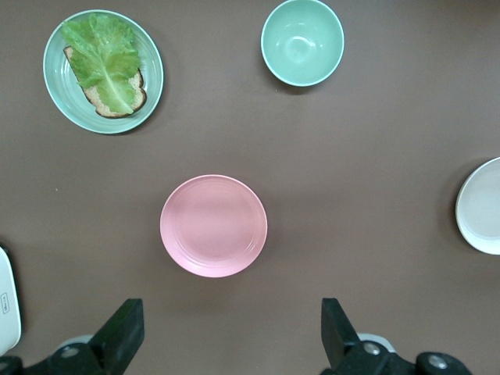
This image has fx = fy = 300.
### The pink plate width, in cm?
19.7

